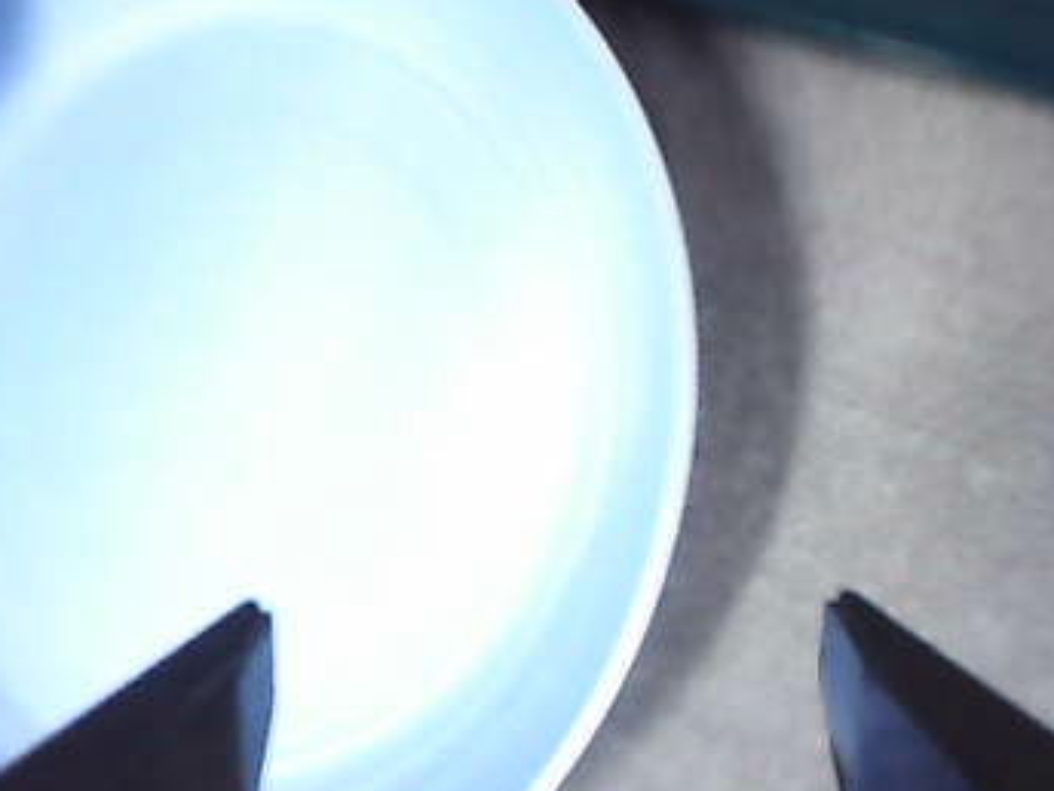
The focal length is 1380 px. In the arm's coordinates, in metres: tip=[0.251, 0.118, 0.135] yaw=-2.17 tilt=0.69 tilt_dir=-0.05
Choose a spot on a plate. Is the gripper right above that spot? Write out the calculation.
Plate: pixel (209, 252)
Where the gripper would land: (817, 621)
Gap right in the image ≈ -0.115 m
Gap up in the image ≈ 0.069 m
Image right, in the arm's axes = (cos(yaw), sin(yaw)) = (cos(-2.17), sin(-2.17)) = (-0.564, -0.826)
Image up, in the arm's axes = (-sin(yaw), cos(yaw)) = (0.826, -0.564)
Move = gap right × image right + gap up × image up = -0.115 × (-0.564, -0.826) + 0.069 × (0.826, -0.564) = (0.122, 0.056) m
Target = tip + move = (0.251, 0.118) + (0.122, 0.056) = (0.373, 0.174) m
Length of the move = √(0.122² + 0.056²) = 0.134 m
Lined up (within 0.02 m)? 0.134 ≥ 0.02, so no
